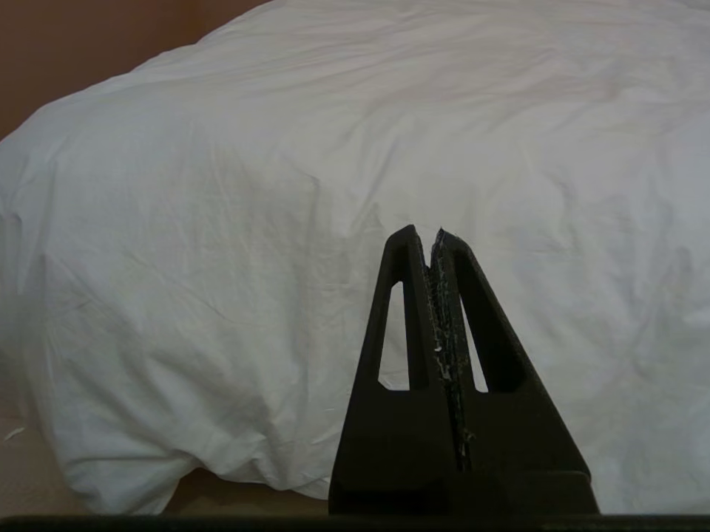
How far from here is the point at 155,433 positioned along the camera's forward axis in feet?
1.665

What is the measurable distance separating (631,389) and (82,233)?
0.565 meters

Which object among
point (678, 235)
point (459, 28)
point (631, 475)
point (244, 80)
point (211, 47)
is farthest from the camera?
point (459, 28)

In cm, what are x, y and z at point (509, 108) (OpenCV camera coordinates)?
(17.0, -17.4, 51.2)

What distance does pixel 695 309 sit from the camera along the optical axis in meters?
0.412

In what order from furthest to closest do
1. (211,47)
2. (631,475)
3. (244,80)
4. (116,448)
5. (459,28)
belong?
1. (459,28)
2. (211,47)
3. (244,80)
4. (116,448)
5. (631,475)

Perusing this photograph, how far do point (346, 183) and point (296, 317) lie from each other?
138 millimetres

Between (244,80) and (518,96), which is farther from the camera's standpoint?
(244,80)

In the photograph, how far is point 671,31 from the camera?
0.915m

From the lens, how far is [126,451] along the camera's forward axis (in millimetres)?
524

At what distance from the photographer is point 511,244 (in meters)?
0.432

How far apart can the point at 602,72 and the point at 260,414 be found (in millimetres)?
665

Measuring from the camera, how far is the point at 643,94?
566 mm

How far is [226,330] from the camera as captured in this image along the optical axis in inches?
18.68

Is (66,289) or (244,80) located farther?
(244,80)

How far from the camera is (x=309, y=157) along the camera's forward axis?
479mm

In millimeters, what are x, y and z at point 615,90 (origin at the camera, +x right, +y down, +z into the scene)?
(333, -225, 581)

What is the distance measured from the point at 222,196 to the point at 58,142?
0.653 feet

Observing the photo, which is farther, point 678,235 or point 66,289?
point 66,289

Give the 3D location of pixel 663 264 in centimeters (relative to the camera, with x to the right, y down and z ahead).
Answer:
(28.3, -0.2, 41.5)

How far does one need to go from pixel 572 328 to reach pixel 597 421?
104 millimetres

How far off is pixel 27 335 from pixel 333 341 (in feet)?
1.168

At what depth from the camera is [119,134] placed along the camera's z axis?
52.3cm
